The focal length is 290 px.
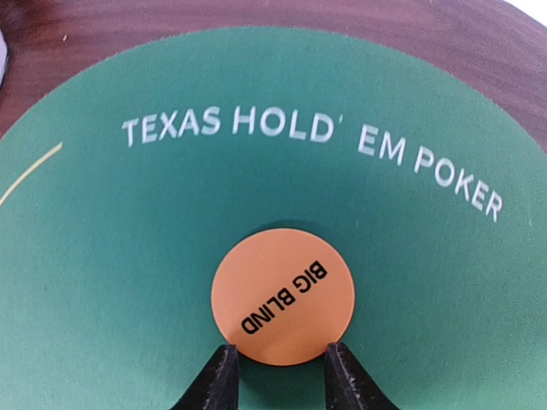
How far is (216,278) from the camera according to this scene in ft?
0.31

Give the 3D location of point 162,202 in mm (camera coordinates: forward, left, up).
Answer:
(104, 43, 0)

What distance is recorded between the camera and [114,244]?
10.2 cm

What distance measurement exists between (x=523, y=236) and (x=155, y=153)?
6.45 inches

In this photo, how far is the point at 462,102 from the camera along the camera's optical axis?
108 millimetres

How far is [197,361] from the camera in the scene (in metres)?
0.10

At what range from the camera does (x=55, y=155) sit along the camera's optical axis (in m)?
0.11

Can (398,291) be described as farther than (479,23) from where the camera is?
No

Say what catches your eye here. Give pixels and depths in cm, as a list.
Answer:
- orange BIG BLIND button (281, 295): 9.3 cm

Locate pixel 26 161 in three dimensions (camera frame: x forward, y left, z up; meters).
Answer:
(0.109, 0.129, 0.022)

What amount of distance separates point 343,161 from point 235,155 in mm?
40

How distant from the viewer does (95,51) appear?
119mm

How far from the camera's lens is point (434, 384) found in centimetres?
9.1

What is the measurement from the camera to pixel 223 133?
0.351ft

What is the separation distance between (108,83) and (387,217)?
0.444 feet

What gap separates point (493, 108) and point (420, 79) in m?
0.04

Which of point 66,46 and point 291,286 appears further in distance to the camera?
point 66,46
